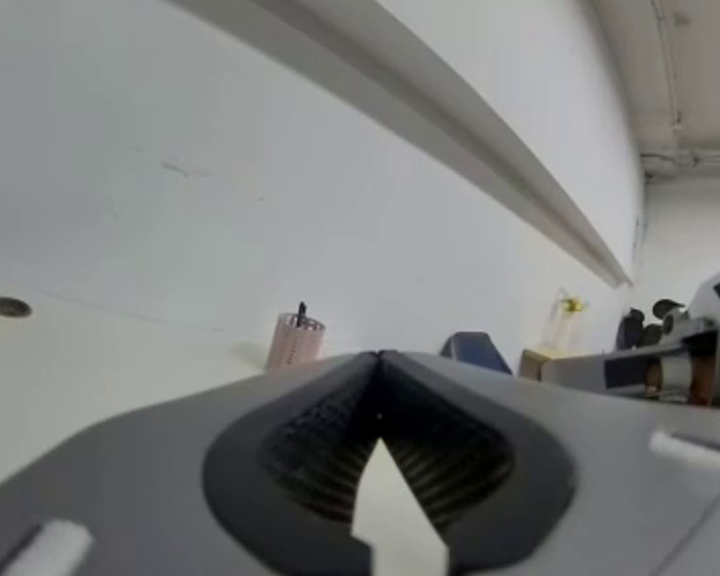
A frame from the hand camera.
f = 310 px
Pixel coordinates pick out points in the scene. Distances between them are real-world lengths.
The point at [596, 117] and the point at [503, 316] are 137.4 centimeters apart.
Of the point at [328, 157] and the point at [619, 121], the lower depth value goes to the point at [328, 157].
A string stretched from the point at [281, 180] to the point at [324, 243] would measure 17.6 centimeters.
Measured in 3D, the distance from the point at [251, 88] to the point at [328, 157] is 22.7 centimeters.
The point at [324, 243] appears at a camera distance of 69.6 centimeters.
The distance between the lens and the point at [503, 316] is 129.2 centimeters.
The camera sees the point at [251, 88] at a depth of 50.1 centimeters.
